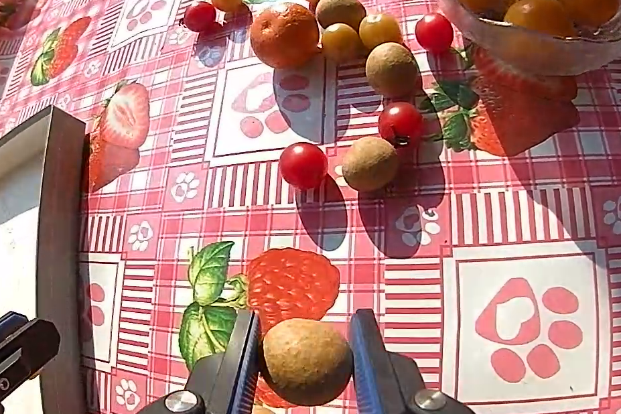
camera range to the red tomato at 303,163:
0.187 m.
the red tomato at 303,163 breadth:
0.022 m.
